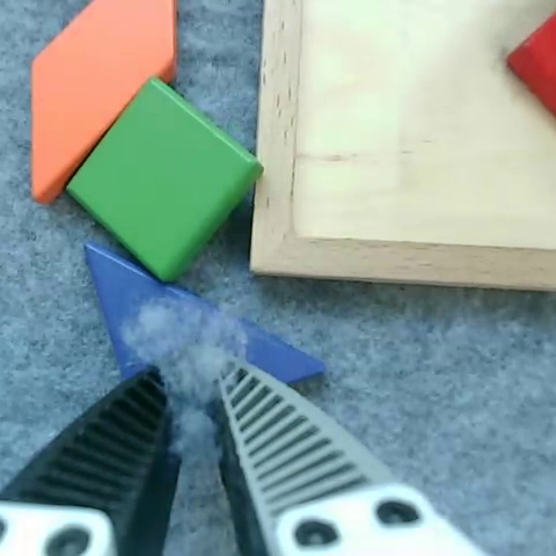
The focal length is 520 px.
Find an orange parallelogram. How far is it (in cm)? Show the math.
Pixel: (97, 87)
Edge pixels: (49, 43), (119, 112)
Size in pixels = √((119 - 49)² + (112 - 43)²) = 98 px
Actual size ≈ 2.5 cm
Distance from the camera = focal length × actual size / size in pixels = 520 × 2.5 / 98 = 13.3 cm
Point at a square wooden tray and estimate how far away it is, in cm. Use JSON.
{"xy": [277, 174], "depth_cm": 12.8}
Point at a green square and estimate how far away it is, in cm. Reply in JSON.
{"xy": [163, 174], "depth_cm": 11.9}
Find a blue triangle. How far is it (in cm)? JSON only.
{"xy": [197, 330], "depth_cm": 12.0}
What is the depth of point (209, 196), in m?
0.116
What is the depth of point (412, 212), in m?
0.128
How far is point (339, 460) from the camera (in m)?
0.081
